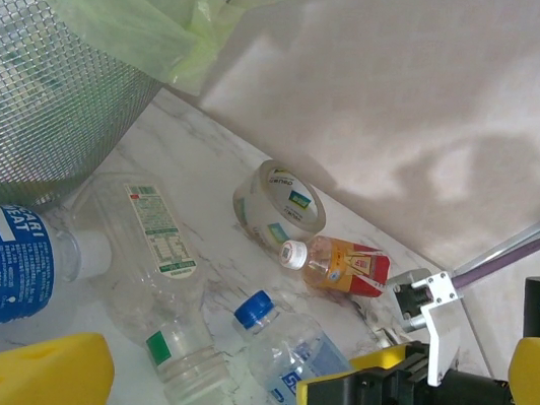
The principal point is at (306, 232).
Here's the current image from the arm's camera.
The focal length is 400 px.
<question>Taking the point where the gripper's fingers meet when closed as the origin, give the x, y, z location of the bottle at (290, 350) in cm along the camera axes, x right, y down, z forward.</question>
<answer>[-1.4, 6.7, 23.1]</answer>
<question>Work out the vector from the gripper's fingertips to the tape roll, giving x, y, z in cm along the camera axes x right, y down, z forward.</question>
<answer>[-2.9, -5.5, 32.3]</answer>
